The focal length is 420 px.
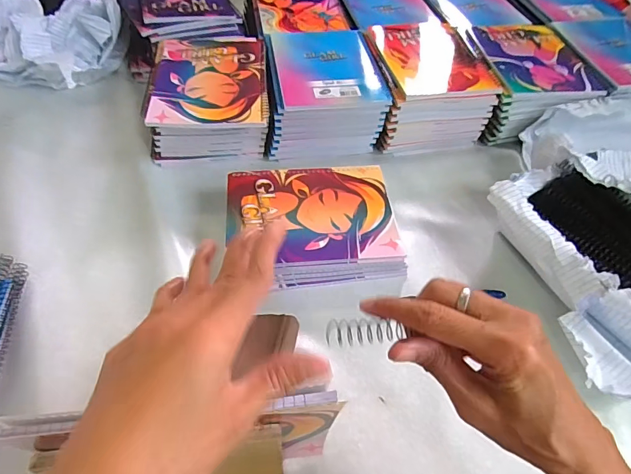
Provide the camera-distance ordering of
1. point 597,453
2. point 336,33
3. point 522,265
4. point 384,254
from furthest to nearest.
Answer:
1. point 336,33
2. point 522,265
3. point 384,254
4. point 597,453

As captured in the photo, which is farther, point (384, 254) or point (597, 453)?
point (384, 254)

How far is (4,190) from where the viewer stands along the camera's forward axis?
1.823 ft

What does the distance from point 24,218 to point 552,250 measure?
2.032ft

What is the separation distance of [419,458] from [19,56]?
0.775 meters

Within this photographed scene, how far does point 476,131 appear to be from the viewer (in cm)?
65.0

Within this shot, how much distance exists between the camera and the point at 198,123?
0.518 m

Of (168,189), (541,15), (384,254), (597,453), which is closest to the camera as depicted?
(597,453)

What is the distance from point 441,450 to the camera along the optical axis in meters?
0.380

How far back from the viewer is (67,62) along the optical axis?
60.0cm

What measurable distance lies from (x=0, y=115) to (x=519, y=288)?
2.603ft

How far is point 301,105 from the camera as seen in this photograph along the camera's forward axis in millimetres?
558

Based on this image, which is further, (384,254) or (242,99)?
(242,99)

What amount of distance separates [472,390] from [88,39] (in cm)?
78.2

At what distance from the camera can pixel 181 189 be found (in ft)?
1.879

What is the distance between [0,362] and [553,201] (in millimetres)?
625

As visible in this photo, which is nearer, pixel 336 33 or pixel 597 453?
pixel 597 453

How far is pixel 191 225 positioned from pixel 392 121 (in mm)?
316

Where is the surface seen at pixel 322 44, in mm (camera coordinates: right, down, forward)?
(10, -304, 664)

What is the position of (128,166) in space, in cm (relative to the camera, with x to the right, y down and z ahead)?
(-26.6, -10.0, 59.5)

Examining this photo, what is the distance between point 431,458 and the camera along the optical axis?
0.375m

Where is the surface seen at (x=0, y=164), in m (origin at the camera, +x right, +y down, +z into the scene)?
(-0.443, -0.102, 0.588)

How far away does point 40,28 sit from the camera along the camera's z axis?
2.104ft
